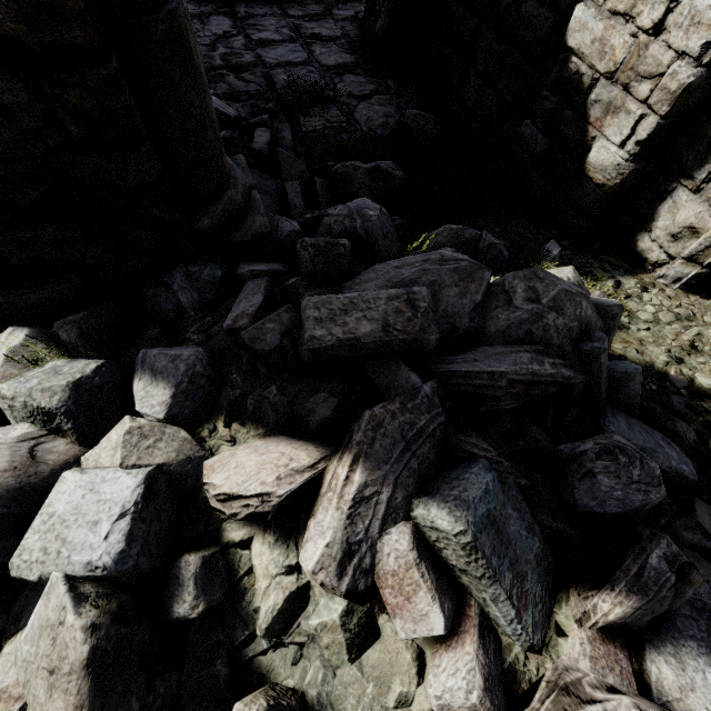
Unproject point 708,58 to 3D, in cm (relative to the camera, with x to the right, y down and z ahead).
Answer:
(246, -208, 248)

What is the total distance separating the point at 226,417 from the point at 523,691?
164 centimetres

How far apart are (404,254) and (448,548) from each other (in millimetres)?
2221

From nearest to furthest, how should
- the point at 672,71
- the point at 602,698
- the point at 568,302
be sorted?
the point at 602,698 < the point at 568,302 < the point at 672,71

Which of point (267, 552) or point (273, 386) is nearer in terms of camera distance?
point (267, 552)

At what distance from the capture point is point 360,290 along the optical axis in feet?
7.00

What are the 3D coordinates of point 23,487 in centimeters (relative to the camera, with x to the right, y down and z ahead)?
(-132, 52, 142)

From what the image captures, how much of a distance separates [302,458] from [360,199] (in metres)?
2.15

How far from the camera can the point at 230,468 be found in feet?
4.63

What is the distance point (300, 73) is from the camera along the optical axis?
6.23 meters

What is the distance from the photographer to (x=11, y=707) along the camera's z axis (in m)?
1.17

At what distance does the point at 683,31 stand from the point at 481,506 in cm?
364

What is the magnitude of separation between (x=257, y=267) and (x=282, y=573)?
176 centimetres

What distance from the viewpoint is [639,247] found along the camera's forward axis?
3.56 m

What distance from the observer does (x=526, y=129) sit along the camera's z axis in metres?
3.98

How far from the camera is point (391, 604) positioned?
1.39m

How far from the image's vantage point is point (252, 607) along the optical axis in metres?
1.42

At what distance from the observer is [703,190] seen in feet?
9.70

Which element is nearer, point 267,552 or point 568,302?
point 267,552

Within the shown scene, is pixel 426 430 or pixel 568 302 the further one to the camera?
pixel 568 302

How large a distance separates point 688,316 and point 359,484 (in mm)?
3542

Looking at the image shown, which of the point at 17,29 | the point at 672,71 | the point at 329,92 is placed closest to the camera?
the point at 17,29

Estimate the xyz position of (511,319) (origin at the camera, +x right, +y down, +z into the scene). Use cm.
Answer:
(92, -21, 209)
